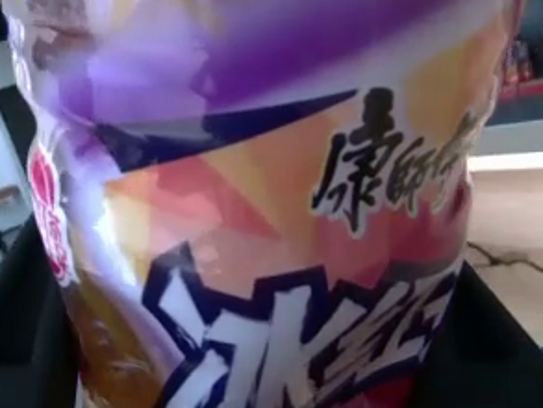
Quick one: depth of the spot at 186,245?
6.8cm
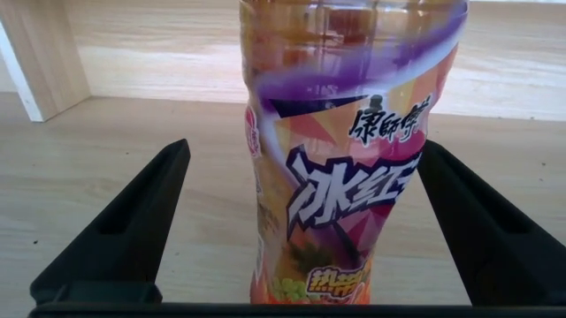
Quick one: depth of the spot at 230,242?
20.6cm
